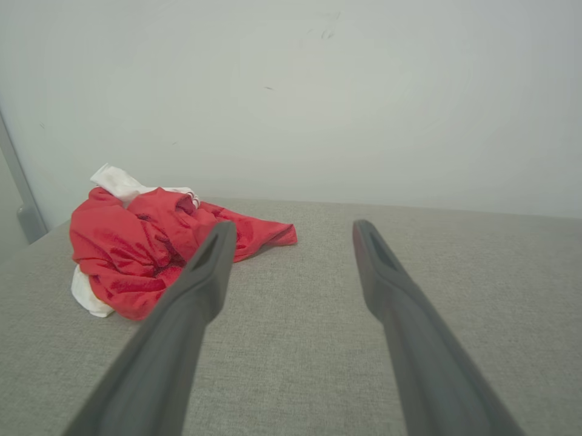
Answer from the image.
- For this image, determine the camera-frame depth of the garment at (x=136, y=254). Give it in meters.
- The range from the camera to the garment at (x=136, y=254) is 0.276 meters.
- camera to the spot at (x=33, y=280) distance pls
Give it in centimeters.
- The depth of the spot at (x=33, y=280) is 32.8 centimeters.
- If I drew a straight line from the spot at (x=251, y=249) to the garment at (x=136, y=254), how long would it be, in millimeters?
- The distance from the spot at (x=251, y=249) to the garment at (x=136, y=254) is 116 millimeters.
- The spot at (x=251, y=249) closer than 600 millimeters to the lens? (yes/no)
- Yes
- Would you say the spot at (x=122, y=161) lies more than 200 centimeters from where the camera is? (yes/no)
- No
